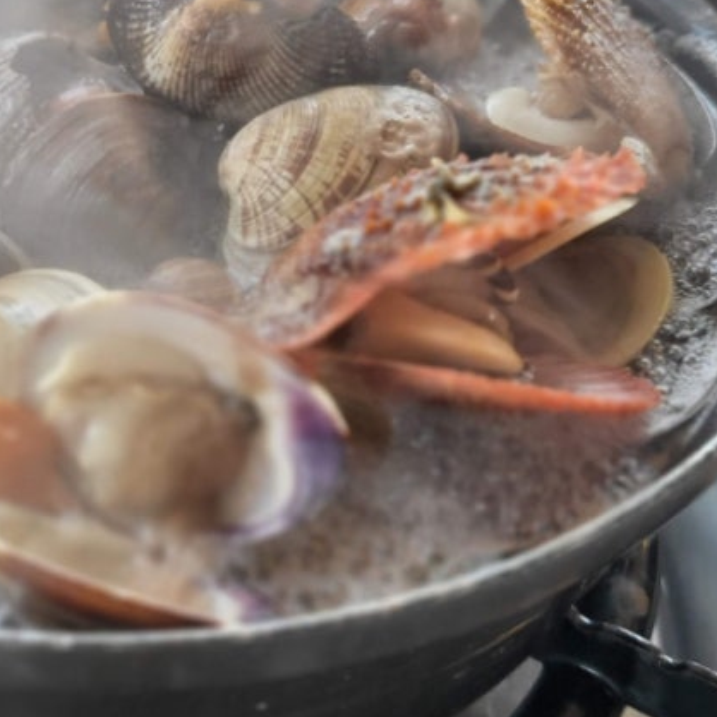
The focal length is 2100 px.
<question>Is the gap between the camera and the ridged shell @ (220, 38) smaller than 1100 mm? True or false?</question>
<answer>True.</answer>
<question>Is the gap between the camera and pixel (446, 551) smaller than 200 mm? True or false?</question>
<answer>False.</answer>
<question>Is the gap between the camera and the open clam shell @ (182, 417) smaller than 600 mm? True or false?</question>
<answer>True.</answer>
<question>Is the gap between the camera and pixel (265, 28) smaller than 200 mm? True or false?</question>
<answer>False.</answer>
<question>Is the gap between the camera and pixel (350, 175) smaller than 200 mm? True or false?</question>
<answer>False.</answer>
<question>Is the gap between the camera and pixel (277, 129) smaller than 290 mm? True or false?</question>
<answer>False.</answer>
